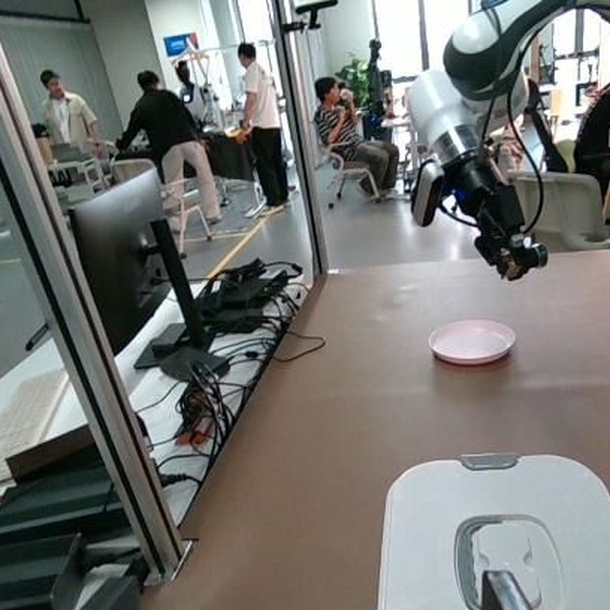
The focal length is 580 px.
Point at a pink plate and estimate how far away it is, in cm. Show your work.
Location: (471, 343)
Edge pixels: (429, 343), (515, 343)
Size in the image = 515 - 429 = 86 px
Real size ≈ 17.8 cm
Depth = focal length * real size / size in the image = 580 * 17.8 / 86 = 120.0 cm
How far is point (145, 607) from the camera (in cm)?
75.1
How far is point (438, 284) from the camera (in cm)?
162.9
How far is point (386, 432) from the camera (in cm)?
102.2
